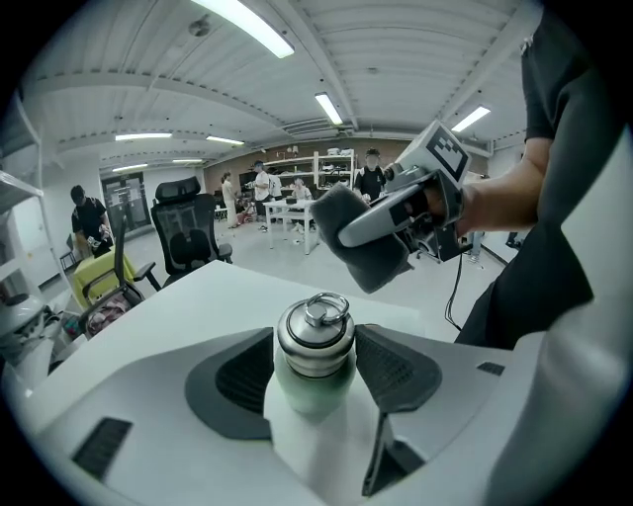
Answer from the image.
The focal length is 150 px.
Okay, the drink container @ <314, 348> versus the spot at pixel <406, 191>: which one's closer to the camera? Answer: The drink container @ <314, 348>.
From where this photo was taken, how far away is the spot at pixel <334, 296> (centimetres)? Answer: 9.7 centimetres, roughly.
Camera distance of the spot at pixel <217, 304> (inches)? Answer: 11.3 inches, roughly.
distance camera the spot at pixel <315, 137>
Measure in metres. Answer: It's roughly 3.677 metres from the lens.
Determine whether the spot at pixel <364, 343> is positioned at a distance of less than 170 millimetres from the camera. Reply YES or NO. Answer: YES
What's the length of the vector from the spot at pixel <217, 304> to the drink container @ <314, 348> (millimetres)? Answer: Straight line: 304 millimetres.
